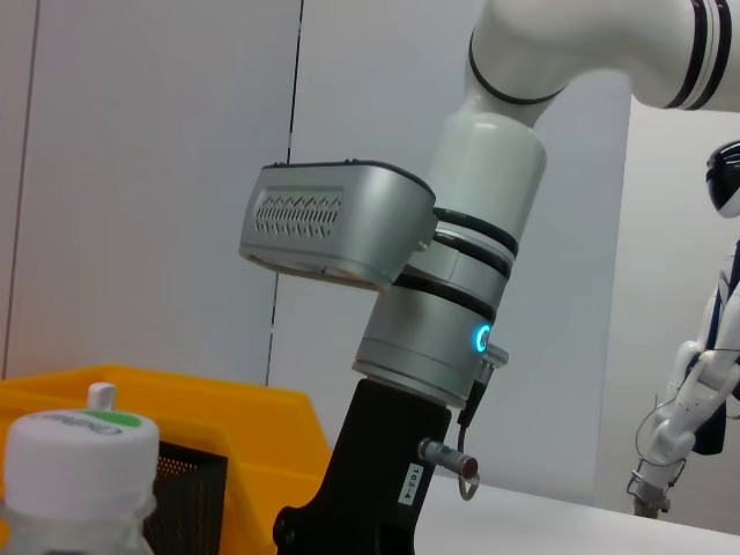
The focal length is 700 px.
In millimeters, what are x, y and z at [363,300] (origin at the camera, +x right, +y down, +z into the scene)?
(1, 23, 835)

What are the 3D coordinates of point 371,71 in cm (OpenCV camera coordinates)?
(1.1, -25.3, 85.1)

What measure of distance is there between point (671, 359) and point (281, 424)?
2141 millimetres

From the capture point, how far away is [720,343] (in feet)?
5.540

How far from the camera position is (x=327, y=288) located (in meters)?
0.848

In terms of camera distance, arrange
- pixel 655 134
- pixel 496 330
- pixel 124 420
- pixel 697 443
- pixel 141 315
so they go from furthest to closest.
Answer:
pixel 655 134
pixel 697 443
pixel 496 330
pixel 141 315
pixel 124 420

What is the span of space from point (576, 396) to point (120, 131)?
0.523 metres

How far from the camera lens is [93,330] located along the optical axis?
59.8cm

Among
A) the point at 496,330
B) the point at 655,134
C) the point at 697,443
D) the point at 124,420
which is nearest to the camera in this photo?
the point at 124,420

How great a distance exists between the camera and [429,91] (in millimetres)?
827

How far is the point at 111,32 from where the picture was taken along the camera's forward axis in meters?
0.598

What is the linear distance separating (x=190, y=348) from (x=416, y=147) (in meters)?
0.346

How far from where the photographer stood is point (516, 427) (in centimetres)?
76.9

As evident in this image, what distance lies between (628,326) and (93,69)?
2.178 meters

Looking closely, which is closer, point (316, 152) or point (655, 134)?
point (316, 152)

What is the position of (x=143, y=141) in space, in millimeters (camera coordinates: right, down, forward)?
(-198, -127, 644)

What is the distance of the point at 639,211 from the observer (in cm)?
242.1

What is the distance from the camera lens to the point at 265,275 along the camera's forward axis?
85.6cm

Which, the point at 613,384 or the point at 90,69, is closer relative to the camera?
the point at 90,69

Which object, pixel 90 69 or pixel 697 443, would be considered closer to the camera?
pixel 90 69

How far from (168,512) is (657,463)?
5.426ft

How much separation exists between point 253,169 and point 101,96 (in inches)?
9.62

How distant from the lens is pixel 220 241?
0.766 meters
